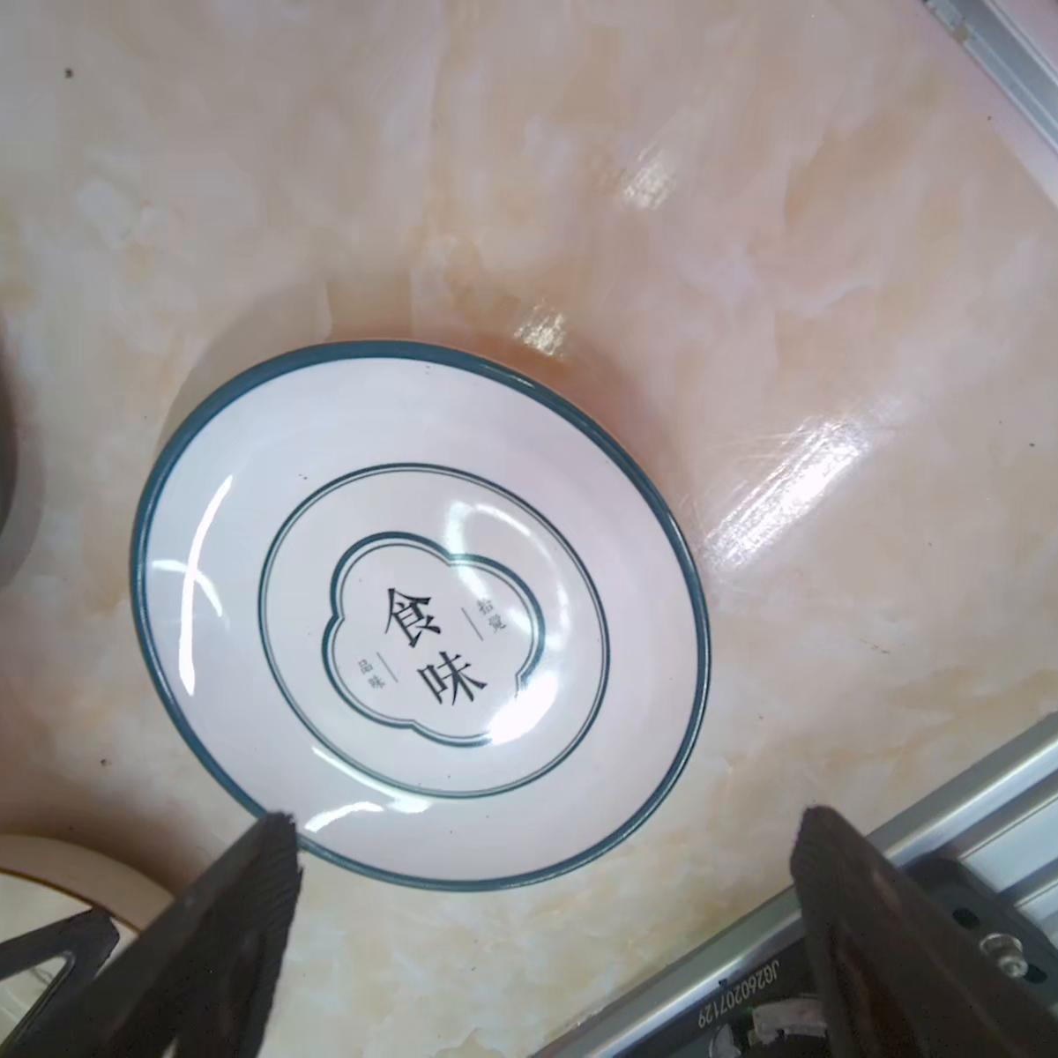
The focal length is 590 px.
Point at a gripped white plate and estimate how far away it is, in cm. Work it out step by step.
Location: (414, 585)
Edge pixels: (171, 440), (669, 787)
Span in the image = √((669 - 171)² + (787 - 440)²) = 607 px
Actual span ≈ 17.8 cm
Distance = focal length × actual span / span in the image = 590 × 17.8 / 607 = 17.3 cm
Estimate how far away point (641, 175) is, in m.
0.15
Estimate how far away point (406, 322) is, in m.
0.17
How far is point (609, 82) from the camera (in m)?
0.14
